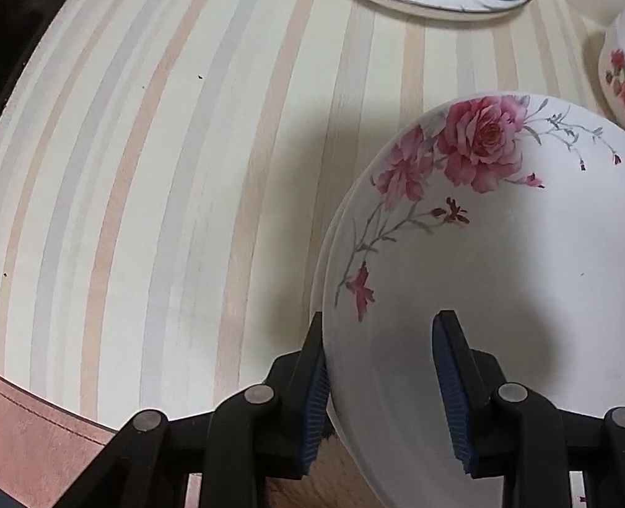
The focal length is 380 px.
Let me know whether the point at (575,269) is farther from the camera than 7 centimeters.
yes
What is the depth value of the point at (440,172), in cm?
The point at (440,172) sits about 14.7 centimeters away.
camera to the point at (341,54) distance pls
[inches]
8.5 inches or so.
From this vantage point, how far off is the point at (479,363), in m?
Depth: 0.086 meters.
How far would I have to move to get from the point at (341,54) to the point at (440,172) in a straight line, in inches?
Roughly 4.7 inches.
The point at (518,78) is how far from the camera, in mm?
It's roughly 207 millimeters from the lens.
